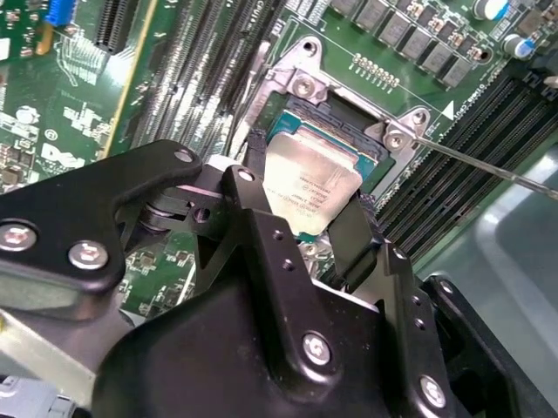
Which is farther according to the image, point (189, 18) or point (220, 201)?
point (189, 18)

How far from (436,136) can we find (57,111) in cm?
16.7

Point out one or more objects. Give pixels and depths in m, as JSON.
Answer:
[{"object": "cpu", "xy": [311, 174], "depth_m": 0.144}, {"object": "thin metal lever", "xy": [488, 167], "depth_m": 0.111}]

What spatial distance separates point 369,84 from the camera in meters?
0.141

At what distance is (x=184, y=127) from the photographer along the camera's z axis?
0.149 metres

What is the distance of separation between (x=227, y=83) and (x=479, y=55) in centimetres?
10.0

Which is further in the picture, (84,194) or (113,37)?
(113,37)

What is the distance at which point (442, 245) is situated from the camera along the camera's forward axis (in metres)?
0.186

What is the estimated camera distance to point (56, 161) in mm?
162

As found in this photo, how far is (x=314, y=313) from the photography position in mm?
69

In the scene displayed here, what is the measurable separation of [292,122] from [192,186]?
0.056m

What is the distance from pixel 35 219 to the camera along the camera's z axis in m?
0.062

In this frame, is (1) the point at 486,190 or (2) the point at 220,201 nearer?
(2) the point at 220,201

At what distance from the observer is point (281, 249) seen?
0.082 meters

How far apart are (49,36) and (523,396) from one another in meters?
0.183

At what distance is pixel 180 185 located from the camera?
0.326ft

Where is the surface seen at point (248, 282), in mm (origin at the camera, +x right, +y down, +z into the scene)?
(-7, 17, 77)

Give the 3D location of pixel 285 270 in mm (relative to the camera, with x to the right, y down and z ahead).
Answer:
(2, 14, 76)
